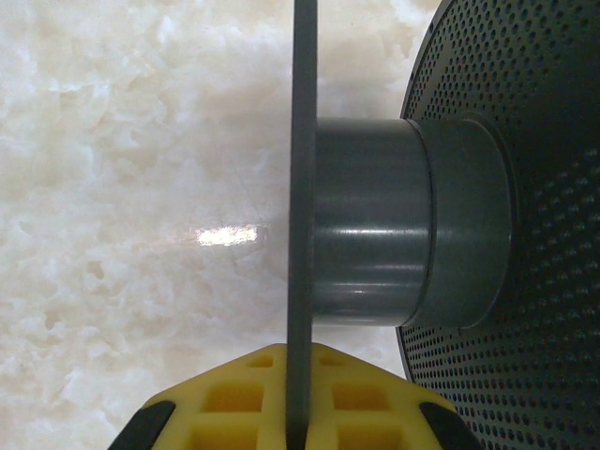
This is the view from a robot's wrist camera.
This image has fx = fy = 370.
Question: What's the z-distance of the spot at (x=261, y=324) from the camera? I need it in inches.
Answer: 10.1 in.

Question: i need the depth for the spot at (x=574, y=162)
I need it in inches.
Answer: The depth is 3.0 in.

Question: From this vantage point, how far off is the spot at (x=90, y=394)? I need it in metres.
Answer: Approximately 0.260 m.

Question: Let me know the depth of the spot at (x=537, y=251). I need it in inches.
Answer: Close to 3.5 in.

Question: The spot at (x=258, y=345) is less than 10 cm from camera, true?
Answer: No

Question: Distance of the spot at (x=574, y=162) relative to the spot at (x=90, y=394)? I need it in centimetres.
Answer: Estimated: 30.4 cm.

